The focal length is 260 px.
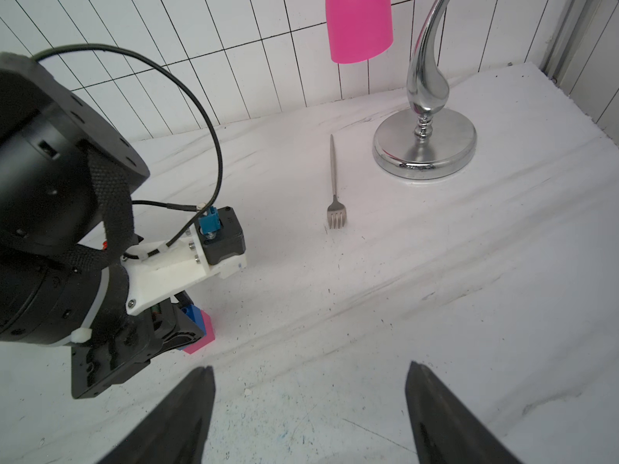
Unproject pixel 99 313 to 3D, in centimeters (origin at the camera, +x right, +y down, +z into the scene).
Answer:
(-14.0, 5.0, 17.2)

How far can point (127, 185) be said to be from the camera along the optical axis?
0.13 m

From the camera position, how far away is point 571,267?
0.27m

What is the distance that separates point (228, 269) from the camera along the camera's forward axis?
21.5cm

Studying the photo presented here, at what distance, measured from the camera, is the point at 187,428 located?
0.08m

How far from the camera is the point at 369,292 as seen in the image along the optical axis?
29.5cm

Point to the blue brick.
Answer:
(192,311)

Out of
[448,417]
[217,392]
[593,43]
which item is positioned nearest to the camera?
[448,417]

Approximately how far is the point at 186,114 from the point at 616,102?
756 millimetres

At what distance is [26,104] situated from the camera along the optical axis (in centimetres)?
10.9

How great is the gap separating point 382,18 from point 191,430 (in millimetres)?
410

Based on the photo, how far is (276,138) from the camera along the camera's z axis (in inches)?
20.55

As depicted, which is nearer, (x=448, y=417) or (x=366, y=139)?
(x=448, y=417)

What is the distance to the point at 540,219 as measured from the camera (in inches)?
12.01

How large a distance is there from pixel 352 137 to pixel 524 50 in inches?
13.96

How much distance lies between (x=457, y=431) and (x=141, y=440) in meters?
0.08

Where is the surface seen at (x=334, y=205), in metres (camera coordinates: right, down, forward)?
(0.036, -0.035, 0.378)

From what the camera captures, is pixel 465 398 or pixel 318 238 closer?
pixel 465 398
